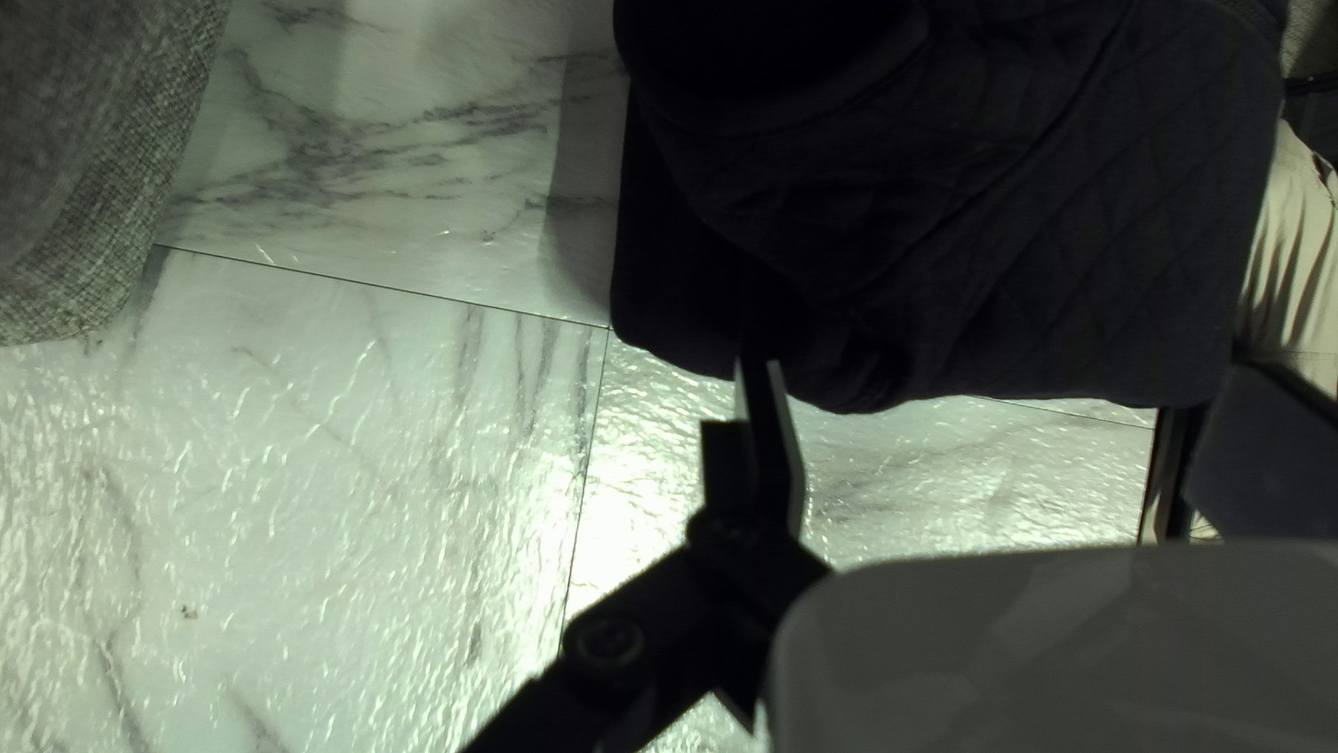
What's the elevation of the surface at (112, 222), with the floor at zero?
Its height is 0.031 metres.

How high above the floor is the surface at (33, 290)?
Its height is 0.034 metres.

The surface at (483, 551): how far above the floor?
It's 0.000 metres up.

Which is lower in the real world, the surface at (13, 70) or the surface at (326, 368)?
It's the surface at (326, 368).

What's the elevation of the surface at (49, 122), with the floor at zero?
Its height is 0.089 metres.

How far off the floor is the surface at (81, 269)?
Its height is 0.031 metres.

